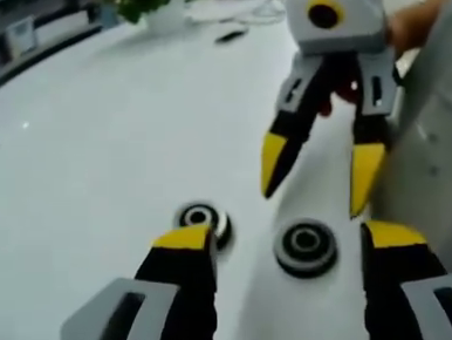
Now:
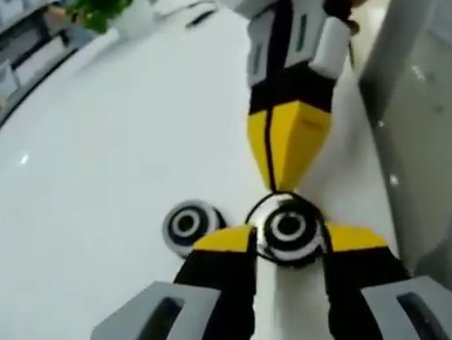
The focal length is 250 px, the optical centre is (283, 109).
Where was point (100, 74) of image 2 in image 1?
[124, 62]
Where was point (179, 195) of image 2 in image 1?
[189, 194]
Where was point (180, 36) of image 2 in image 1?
[210, 48]
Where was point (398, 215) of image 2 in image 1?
hidden
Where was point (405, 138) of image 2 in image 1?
[399, 187]
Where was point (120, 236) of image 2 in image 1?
[124, 217]
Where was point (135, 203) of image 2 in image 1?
[145, 191]
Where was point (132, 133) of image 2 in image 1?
[151, 127]
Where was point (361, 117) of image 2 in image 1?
hidden
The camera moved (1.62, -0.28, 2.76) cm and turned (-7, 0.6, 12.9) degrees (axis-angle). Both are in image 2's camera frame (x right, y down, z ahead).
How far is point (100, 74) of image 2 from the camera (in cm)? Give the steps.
Match in image 1: (124, 62)
Lens distortion: too large to triangulate
Estimated depth ≈ 48.8 cm
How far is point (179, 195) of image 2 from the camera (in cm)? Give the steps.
Match in image 1: (189, 194)
Lens distortion: too large to triangulate
Estimated depth ≈ 18.2 cm
